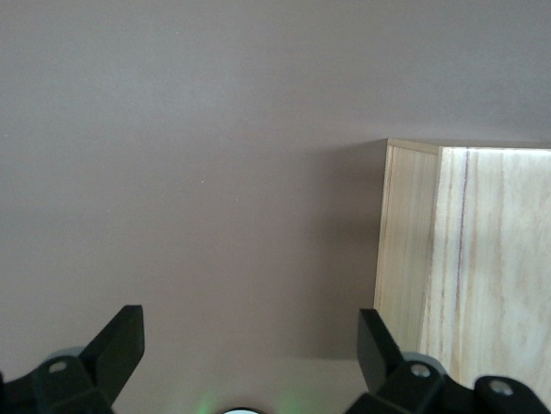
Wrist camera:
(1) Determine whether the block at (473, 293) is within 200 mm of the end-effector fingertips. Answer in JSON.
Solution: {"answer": false}
